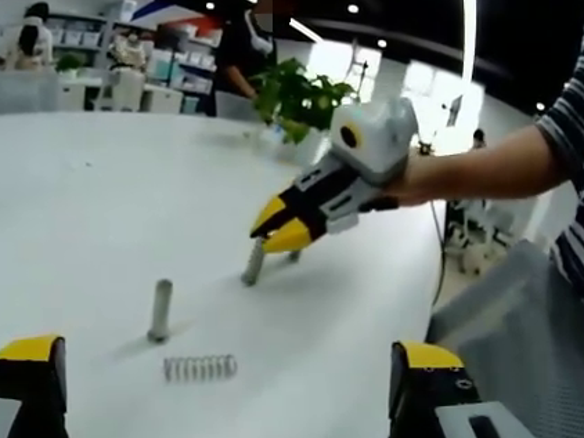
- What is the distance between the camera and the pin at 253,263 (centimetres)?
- About 29.6 centimetres.
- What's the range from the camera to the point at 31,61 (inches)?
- It's about 53.1 inches away.
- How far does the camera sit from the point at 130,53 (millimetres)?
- 3127 millimetres from the camera.
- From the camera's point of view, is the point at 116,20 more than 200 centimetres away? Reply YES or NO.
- YES
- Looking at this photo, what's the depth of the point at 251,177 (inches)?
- Around 26.0 inches.
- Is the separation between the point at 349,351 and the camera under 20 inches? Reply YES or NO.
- YES
